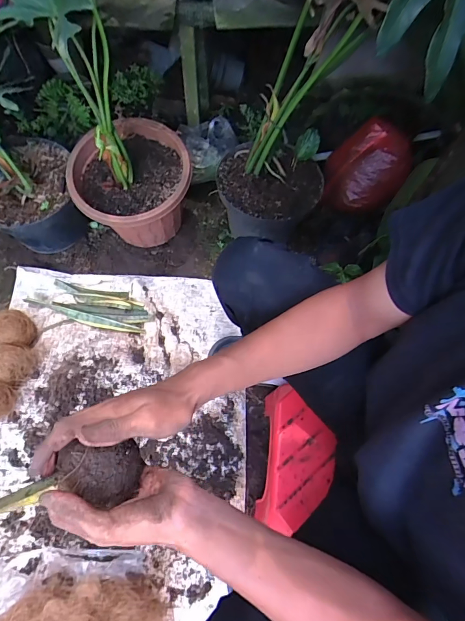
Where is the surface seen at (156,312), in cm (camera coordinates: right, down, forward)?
(-20.4, 0.6, 96.9)

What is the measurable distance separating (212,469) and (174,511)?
0.54 m

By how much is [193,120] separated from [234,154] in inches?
7.74

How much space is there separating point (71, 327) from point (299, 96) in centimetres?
76.6

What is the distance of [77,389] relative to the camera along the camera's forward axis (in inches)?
34.66

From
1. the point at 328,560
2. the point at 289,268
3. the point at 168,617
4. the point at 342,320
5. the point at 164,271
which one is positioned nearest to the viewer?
the point at 328,560

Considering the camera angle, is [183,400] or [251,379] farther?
[251,379]

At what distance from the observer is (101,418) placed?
0.32 m

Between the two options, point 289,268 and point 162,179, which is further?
point 162,179

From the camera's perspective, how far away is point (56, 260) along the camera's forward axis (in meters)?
1.03

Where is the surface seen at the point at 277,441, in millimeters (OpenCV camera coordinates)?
(87, 253, 700)

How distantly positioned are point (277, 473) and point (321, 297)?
1.302 feet

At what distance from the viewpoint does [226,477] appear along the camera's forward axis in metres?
0.82

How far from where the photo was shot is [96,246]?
1065 mm

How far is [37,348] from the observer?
36.25 inches

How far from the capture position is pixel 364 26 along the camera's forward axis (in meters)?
0.63

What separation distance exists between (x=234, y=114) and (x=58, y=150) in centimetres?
60.8

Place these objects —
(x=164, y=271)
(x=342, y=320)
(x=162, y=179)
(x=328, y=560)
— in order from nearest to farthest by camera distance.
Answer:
(x=328, y=560) → (x=342, y=320) → (x=162, y=179) → (x=164, y=271)

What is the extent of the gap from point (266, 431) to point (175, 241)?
58.9cm

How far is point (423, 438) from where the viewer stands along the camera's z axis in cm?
32.6

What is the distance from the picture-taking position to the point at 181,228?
1088mm

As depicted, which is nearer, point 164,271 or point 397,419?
point 397,419

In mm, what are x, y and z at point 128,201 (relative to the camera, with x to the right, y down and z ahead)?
(-254, -265, 879)
